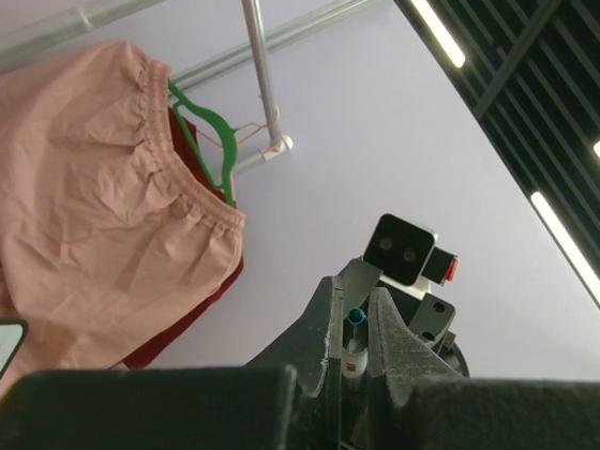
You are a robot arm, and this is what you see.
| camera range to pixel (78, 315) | 0.70 meters. |
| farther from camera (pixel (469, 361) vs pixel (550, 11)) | Pixel (550, 11). |
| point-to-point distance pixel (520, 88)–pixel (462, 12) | 0.58 meters. |
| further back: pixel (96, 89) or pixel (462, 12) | Pixel (462, 12). |
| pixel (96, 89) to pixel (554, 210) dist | 2.64 meters. |
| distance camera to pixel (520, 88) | 2.41 meters. |
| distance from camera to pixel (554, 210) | 2.63 meters. |
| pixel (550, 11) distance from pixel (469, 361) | 1.81 meters. |
